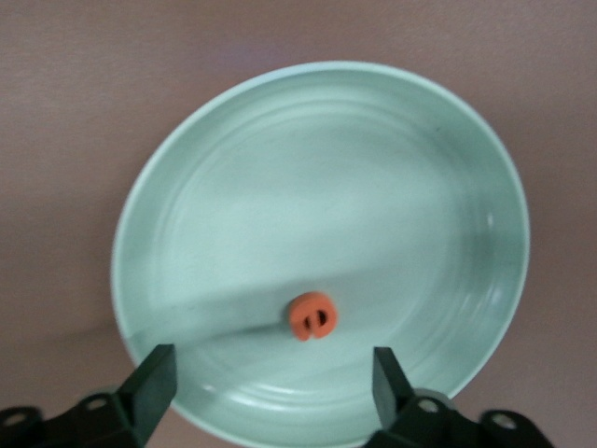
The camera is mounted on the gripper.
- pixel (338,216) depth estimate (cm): 18
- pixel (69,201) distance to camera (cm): 17
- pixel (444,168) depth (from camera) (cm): 18
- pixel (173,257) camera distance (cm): 17
